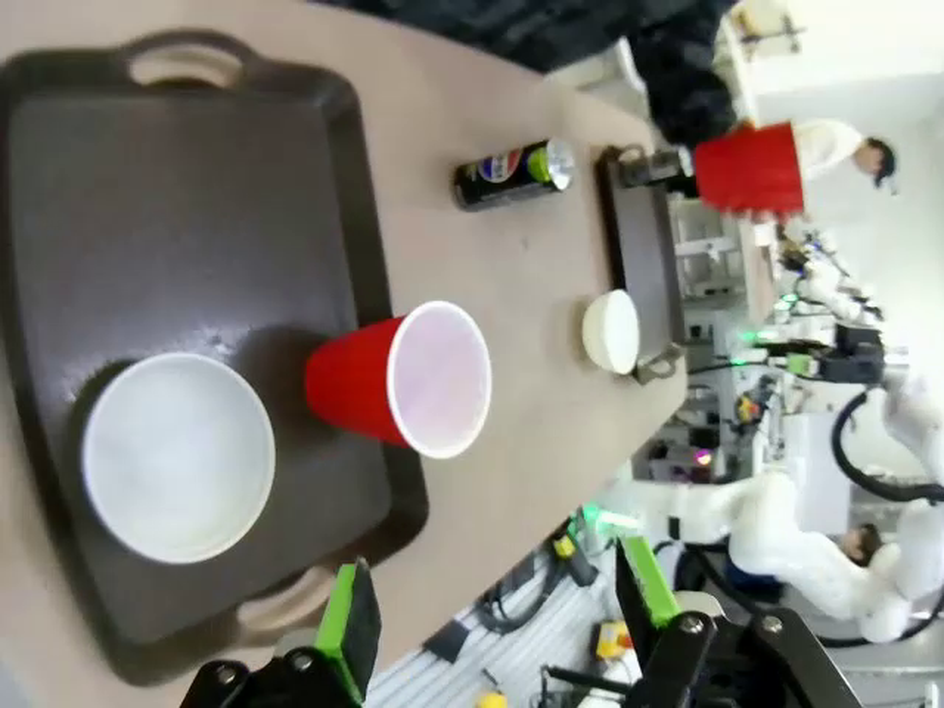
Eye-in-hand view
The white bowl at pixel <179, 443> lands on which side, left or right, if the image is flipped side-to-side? right
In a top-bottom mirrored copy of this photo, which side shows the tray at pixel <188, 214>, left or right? left
